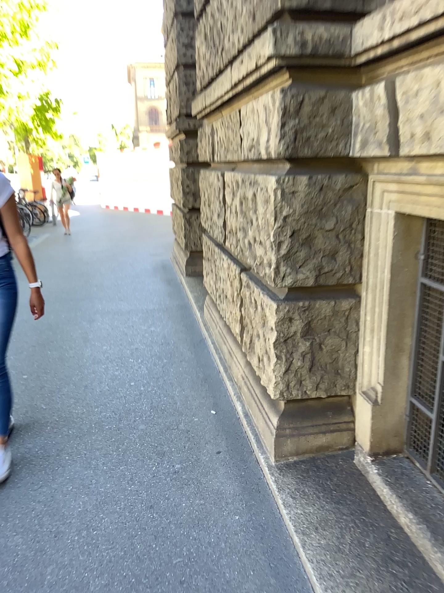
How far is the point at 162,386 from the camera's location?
3158 mm

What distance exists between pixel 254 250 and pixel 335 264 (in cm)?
42

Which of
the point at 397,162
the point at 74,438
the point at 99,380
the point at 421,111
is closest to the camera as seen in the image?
the point at 421,111

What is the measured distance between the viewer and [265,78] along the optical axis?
196 centimetres

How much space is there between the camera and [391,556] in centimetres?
165

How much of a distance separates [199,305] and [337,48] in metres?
3.14

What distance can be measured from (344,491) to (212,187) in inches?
81.9

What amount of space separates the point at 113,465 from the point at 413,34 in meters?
2.10

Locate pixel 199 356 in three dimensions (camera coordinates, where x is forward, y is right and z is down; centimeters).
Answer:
(361, -18, 45)

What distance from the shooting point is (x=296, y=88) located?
73.5 inches

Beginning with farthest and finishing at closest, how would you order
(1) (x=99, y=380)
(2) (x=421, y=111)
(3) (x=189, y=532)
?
(1) (x=99, y=380)
(3) (x=189, y=532)
(2) (x=421, y=111)

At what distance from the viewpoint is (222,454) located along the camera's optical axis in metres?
2.39

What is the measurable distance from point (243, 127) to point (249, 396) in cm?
135

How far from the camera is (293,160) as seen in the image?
6.42 ft

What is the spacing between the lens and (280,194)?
1.92 meters

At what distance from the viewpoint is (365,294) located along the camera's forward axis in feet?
6.47

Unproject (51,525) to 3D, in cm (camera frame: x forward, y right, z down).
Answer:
(198, -69, 92)

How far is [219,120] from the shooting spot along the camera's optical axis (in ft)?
9.69

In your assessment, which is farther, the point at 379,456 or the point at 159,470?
the point at 159,470

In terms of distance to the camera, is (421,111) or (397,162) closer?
(421,111)

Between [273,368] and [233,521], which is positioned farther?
[273,368]

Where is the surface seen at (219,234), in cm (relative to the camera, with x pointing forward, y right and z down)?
(310, -2, -38)

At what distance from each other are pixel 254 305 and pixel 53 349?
7.10 feet
